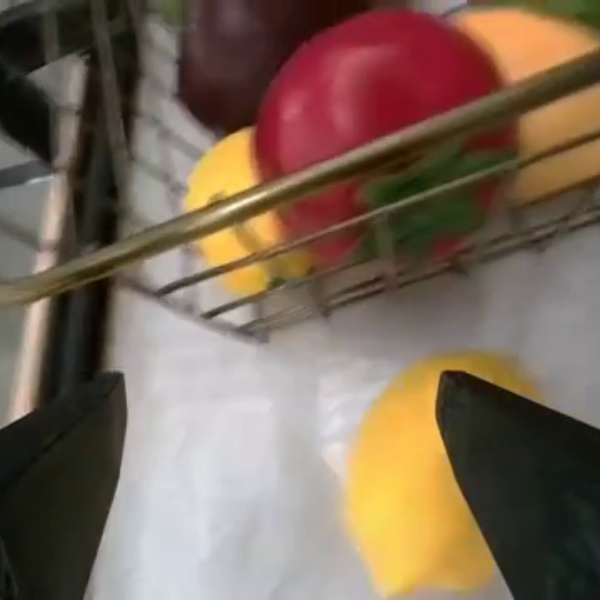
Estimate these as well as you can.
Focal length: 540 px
Question: Sideways, where's the red fruit at (377, 100) compared to the fingertips? Reply in plain English.
Answer: Roughly 2.2 cm to the right for the red fruit at (377, 100).

Question: Gripper pointing at the yellow lemon at (425, 475) with under 2.5 cm of offset from its axis? (Y/N)
Answer: N

Question: How much reach is still needed along the approach axis to get level with the yellow lemon at (425, 475)? Tell me briefly.
Answer: Around 1.4 cm forward.

